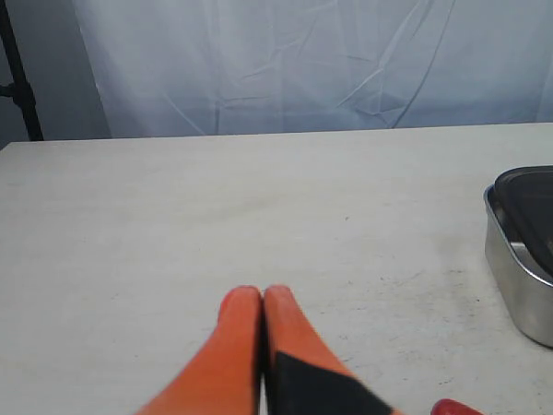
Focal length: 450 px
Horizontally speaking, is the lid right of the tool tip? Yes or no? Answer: Yes.
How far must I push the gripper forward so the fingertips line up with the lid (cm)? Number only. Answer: 24.3
